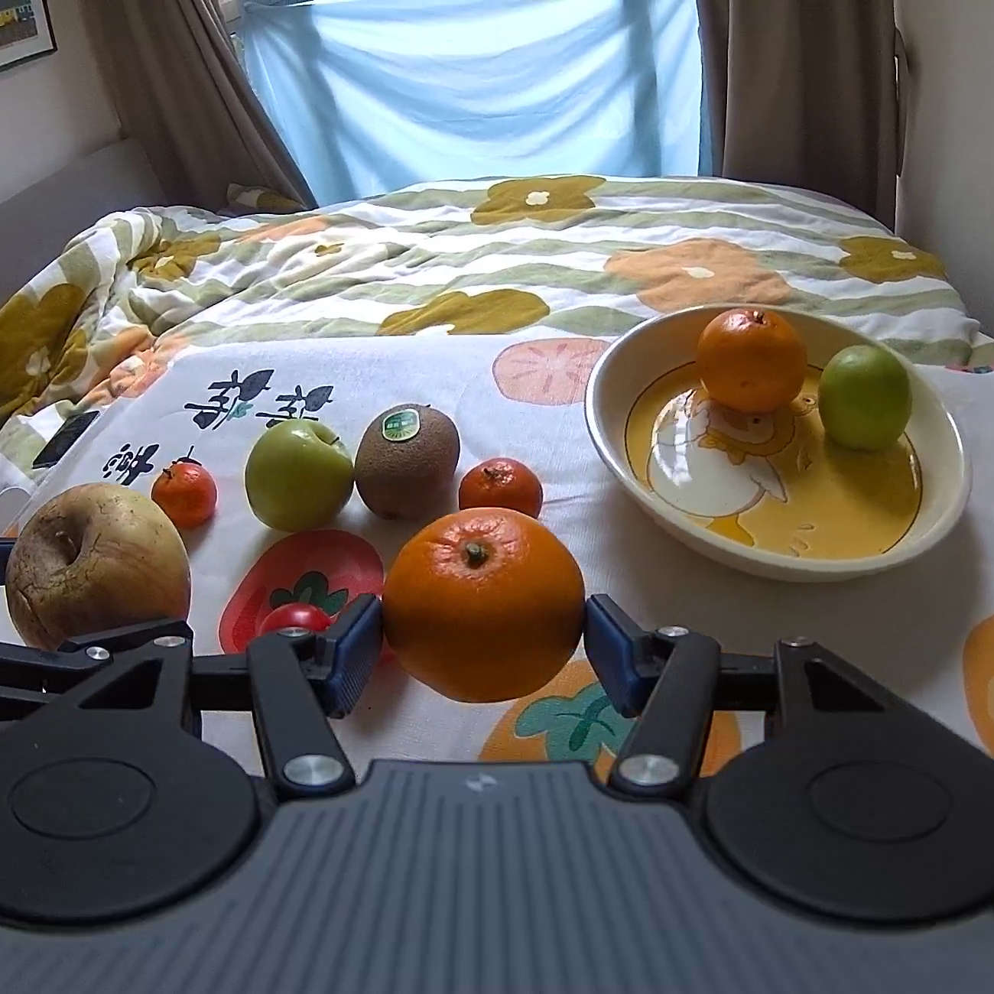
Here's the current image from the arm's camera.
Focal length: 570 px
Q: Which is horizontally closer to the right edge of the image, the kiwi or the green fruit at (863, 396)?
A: the green fruit
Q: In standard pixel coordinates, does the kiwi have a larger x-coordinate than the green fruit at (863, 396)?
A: no
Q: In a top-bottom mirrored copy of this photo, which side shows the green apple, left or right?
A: left
